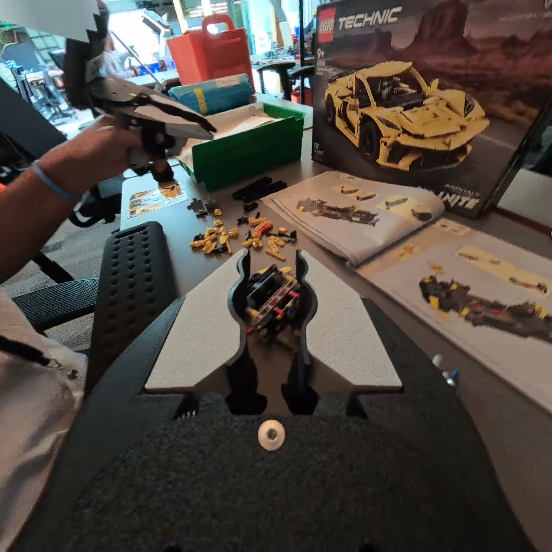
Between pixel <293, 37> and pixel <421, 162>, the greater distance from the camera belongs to pixel <293, 37>.
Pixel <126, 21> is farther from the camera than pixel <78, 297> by 3153 millimeters.
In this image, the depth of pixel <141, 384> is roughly 63 millimeters.
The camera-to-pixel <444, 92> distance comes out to 319 millimeters.
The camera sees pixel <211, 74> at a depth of 1123 millimeters.
